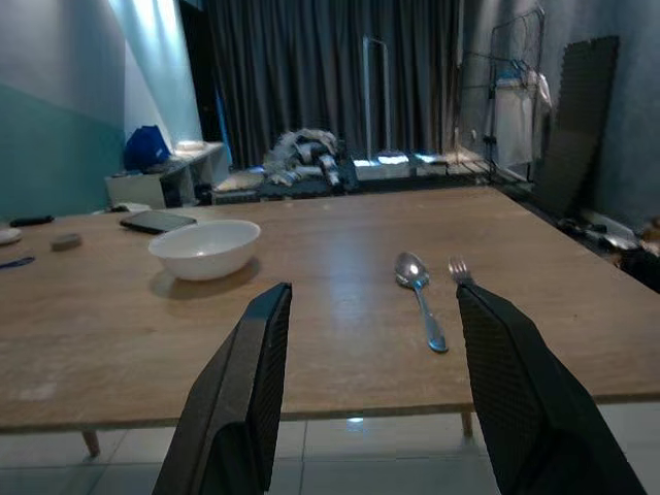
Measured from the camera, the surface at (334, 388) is 33.0 centimetres away.
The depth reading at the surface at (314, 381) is 34.1 centimetres.
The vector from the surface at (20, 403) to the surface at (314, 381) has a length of 24.7 centimetres.
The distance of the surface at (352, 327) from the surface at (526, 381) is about 34.3 centimetres.
